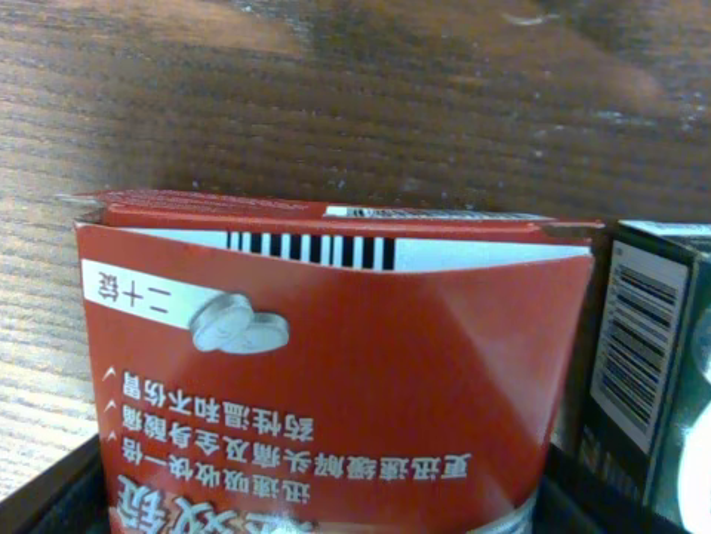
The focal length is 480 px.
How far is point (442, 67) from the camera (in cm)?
8.1
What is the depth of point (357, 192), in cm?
8.8
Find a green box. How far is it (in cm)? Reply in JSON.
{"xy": [679, 407], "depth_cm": 7.1}
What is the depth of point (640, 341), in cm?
7.9
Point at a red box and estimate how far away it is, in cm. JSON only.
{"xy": [331, 341], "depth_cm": 5.8}
